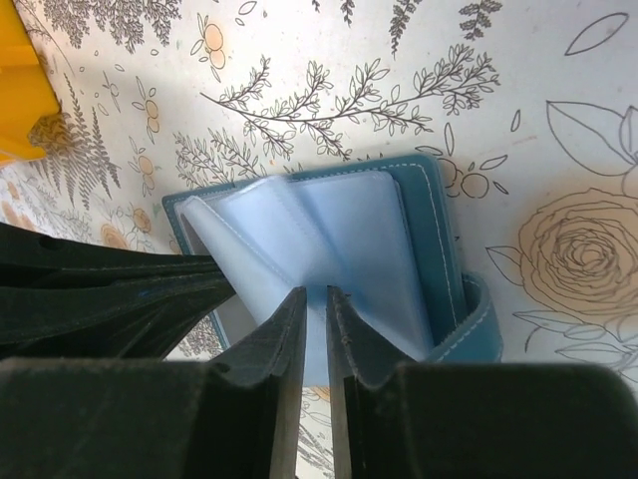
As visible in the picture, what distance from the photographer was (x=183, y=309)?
181 millimetres

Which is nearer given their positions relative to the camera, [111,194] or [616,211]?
[616,211]

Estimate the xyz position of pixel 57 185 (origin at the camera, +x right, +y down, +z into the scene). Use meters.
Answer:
(-0.206, -0.046, 0.305)

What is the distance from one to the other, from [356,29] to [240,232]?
8.6 centimetres

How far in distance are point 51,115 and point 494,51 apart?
264 mm

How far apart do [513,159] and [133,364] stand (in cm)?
11.0

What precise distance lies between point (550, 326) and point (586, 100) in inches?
2.72

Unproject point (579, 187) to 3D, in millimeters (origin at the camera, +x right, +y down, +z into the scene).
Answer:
(70, -15, 104)

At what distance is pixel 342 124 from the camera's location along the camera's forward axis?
13.8 centimetres

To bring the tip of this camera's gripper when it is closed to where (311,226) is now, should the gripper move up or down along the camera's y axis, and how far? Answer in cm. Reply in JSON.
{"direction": "up", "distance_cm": 2.6}

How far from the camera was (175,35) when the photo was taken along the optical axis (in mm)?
165

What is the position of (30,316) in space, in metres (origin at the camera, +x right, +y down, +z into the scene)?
(-0.095, 0.024, 0.127)

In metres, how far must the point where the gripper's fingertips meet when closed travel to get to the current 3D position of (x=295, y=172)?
0.050

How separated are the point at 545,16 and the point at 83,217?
31.8 centimetres

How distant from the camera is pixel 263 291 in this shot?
0.552ft

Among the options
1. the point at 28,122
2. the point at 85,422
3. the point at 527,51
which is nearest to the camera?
the point at 85,422

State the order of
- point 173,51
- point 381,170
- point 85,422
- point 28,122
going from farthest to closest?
point 28,122
point 173,51
point 381,170
point 85,422

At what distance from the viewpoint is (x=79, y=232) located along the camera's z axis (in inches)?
12.57

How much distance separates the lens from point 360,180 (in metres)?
0.127

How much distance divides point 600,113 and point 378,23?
0.065m

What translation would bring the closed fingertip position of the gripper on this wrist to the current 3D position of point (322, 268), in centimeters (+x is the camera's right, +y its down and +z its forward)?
(0.3, -1.0, -0.1)

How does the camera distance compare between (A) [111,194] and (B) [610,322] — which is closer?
(B) [610,322]

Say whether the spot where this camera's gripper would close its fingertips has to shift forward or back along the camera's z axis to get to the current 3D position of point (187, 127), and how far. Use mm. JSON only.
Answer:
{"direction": "forward", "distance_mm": 37}

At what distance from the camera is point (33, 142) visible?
241 millimetres

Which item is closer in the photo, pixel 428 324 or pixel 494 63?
pixel 494 63

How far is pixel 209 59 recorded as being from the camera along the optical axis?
16.0 centimetres

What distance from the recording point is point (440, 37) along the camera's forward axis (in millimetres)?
108
